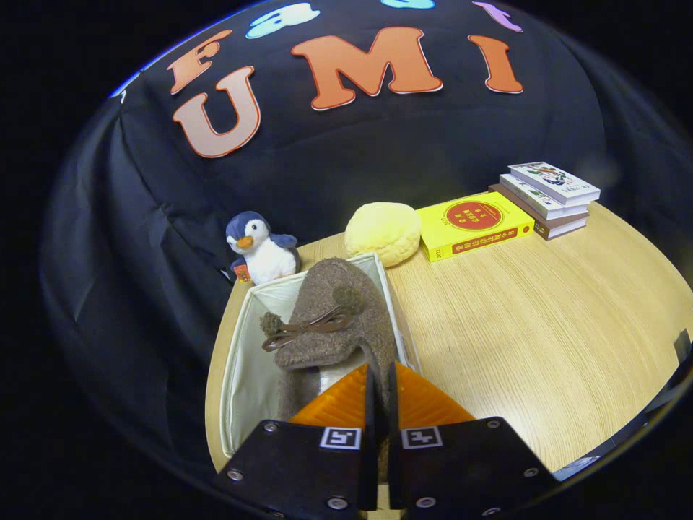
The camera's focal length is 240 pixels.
Query: The yellow book at (473,227): more than 20 cm from the lens or not? (Y/N)
Result: Y.
Query: The yellow bun-shaped cushion at (383,231): more than 20 cm from the lens or not? (Y/N)
Result: Y.
Query: The shoe at (333,318): more than 8.5 cm from the lens or not? (Y/N)
Result: Y.
